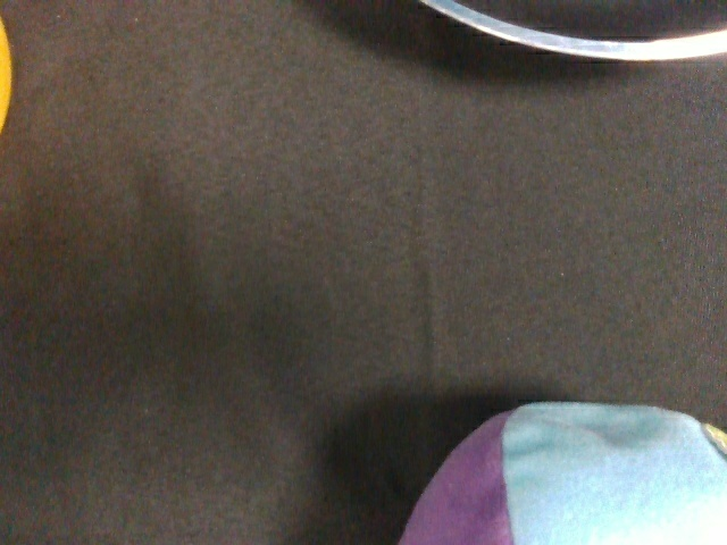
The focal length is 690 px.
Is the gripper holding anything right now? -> No gripper or held object can be clearly seen
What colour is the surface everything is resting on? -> Very dark grey, nearly black
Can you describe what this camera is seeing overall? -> The view looks onto a mostly empty dark surface with a faint crease running down it. A soft-looking, rounded fabric item with purple and light blue panels is partly visible at the lower right, and a shiny curved metallic rim crosses the upper right corner. A sliver of something yellow shows at the upper left edge.
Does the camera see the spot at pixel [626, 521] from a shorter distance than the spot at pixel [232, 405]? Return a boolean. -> True
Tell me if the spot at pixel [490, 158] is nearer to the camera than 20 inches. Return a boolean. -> True
